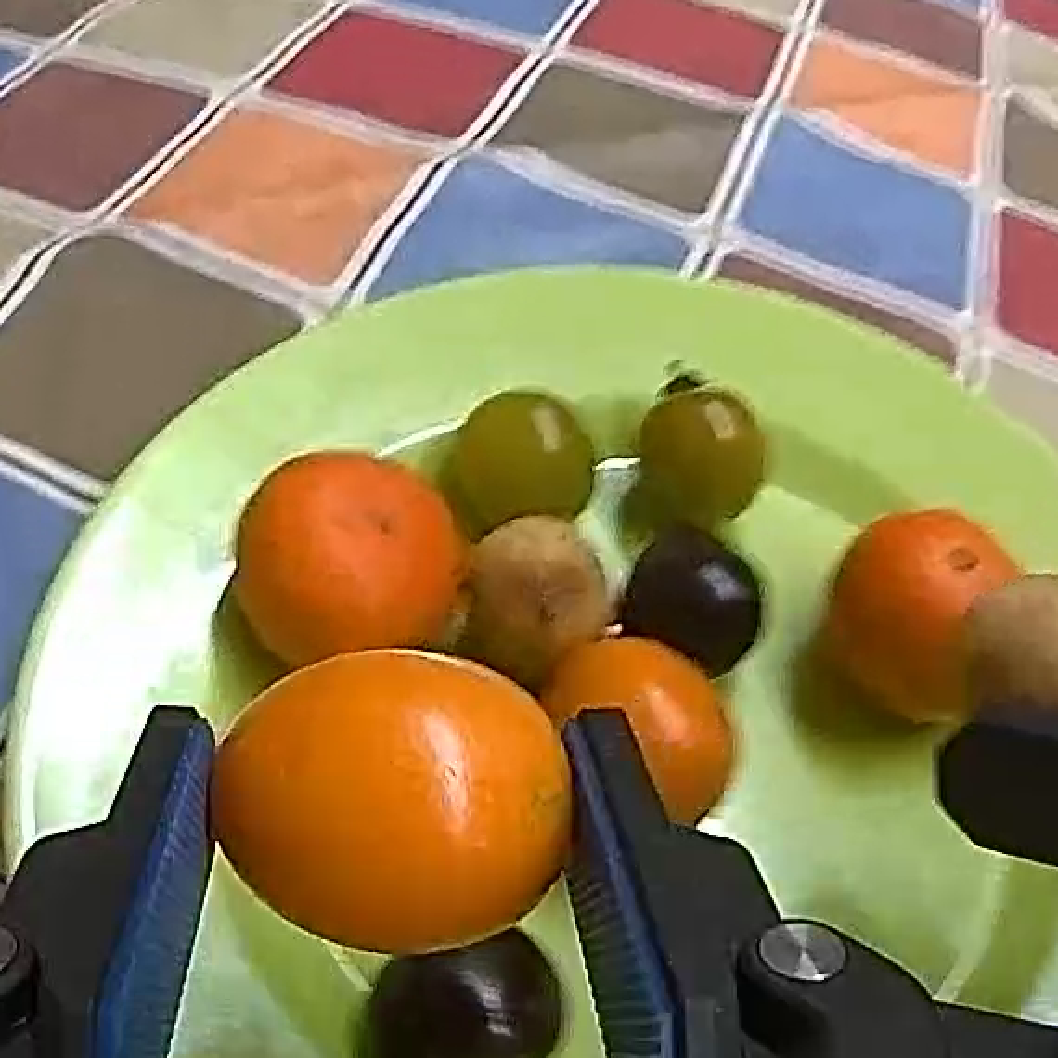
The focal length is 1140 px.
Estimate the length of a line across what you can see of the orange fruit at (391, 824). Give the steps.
True span ≈ 3.0 cm
Endpoints: (391, 652), (391, 953)
Span in the image = 953 − 652 = 301 px
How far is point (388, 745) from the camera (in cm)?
10.5
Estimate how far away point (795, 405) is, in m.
0.24
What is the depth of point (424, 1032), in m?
0.14
